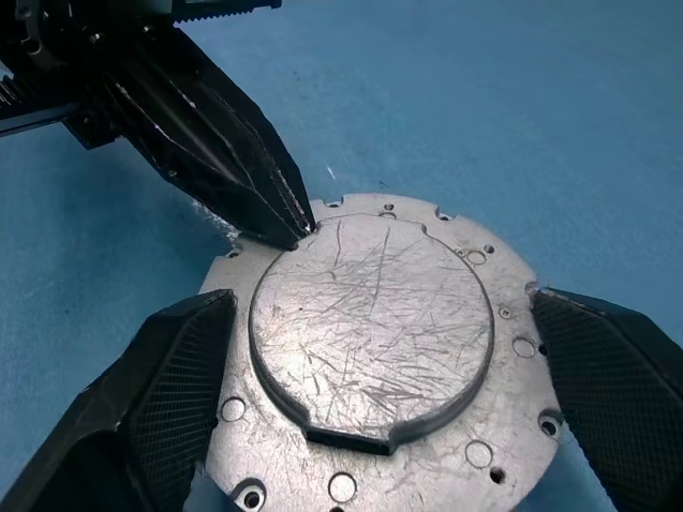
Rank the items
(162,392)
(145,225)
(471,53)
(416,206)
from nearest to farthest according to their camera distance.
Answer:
1. (162,392)
2. (416,206)
3. (145,225)
4. (471,53)

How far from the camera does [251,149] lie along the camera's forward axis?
4.42 inches

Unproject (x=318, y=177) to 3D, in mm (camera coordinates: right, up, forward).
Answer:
(-10, 34, 184)

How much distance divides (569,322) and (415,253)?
37 mm

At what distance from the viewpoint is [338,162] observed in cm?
18.9

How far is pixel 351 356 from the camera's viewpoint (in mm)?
88

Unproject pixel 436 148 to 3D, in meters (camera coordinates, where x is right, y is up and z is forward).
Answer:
(0.044, 0.050, 0.196)

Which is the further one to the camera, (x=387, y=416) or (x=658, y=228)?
(x=658, y=228)

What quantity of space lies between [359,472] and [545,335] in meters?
0.048

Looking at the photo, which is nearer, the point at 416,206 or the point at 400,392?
the point at 400,392

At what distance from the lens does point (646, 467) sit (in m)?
0.064

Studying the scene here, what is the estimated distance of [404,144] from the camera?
0.197 m

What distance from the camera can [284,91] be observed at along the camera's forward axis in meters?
0.219

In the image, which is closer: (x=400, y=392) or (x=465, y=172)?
(x=400, y=392)

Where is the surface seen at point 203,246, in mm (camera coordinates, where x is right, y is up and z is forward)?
(-53, 3, 161)

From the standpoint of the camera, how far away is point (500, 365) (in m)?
0.091

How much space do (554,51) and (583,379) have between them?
0.234m

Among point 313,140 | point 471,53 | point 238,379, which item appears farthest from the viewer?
point 471,53

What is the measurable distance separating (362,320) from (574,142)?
0.542 ft

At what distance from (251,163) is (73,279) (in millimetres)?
93

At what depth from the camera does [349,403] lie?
82mm

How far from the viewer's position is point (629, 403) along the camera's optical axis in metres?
0.067
